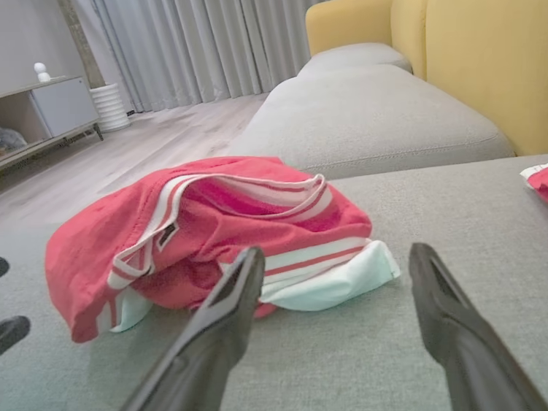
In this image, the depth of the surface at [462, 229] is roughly 0.276 metres.
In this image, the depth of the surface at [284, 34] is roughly 3.408 metres.
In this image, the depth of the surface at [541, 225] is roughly 0.260 metres.
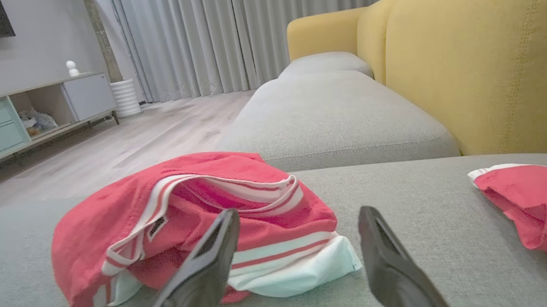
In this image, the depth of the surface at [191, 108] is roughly 3.124 metres.
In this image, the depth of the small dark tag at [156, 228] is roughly 0.205 metres.
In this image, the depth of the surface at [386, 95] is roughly 0.898 metres.
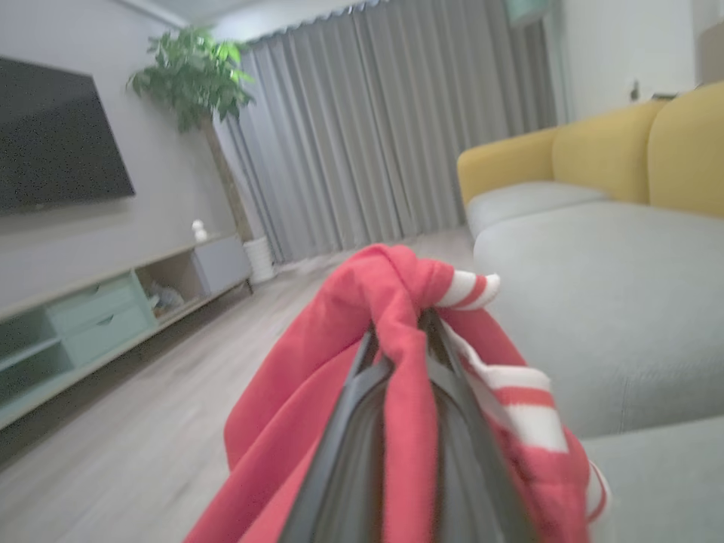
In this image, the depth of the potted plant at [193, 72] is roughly 2.630 metres.
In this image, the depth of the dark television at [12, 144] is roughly 1.742 metres.
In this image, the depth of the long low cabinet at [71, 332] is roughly 1.586 metres.
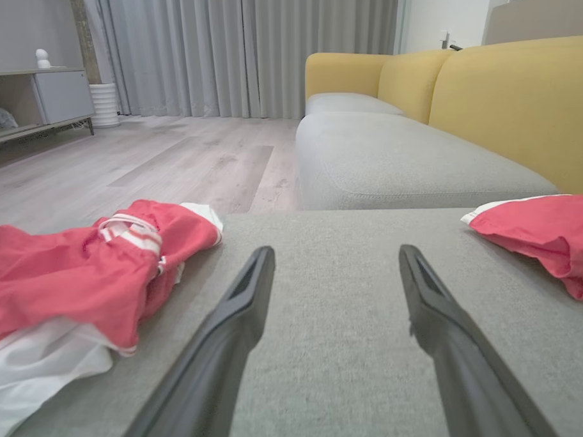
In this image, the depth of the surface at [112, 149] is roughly 2.250 metres.
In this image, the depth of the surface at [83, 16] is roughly 2.671 metres.
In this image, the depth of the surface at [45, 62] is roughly 2.372 metres.
